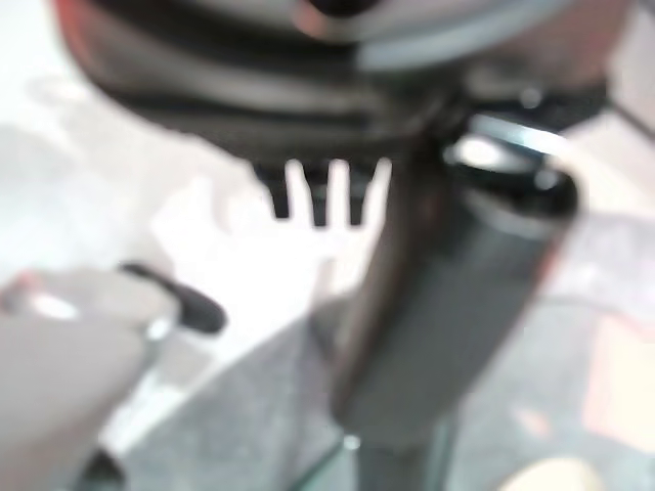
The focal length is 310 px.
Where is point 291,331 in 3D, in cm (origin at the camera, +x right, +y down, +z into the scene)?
(-9.1, 12.9, 53.7)

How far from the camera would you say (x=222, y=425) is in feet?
1.637

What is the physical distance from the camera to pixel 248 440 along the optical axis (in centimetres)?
50.9

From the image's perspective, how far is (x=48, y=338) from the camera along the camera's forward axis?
0.140 m

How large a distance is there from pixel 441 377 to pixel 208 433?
0.538m

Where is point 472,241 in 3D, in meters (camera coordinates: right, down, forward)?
(0.023, -0.003, 0.055)

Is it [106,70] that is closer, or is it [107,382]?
[106,70]

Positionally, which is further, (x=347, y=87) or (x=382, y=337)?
(x=382, y=337)

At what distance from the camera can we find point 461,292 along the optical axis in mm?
62

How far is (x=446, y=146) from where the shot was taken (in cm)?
5.3

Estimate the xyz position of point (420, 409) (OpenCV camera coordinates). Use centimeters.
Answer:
(2.3, 4.6, 9.4)

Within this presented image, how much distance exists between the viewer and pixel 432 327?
0.071m

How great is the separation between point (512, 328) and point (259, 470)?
1.926 feet

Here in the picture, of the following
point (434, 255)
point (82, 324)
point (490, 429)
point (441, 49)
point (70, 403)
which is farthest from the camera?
point (490, 429)

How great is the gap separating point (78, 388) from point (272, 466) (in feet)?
1.600

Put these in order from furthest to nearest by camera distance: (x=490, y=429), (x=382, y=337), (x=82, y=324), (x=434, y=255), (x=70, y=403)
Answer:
(x=490, y=429) → (x=82, y=324) → (x=70, y=403) → (x=382, y=337) → (x=434, y=255)

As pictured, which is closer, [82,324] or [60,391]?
[60,391]

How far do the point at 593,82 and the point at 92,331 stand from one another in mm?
219

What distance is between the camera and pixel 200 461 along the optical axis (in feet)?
1.600

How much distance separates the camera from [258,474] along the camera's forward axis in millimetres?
512

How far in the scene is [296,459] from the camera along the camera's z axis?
0.533 meters

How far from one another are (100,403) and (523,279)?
0.574ft

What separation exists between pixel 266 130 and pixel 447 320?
5.2cm
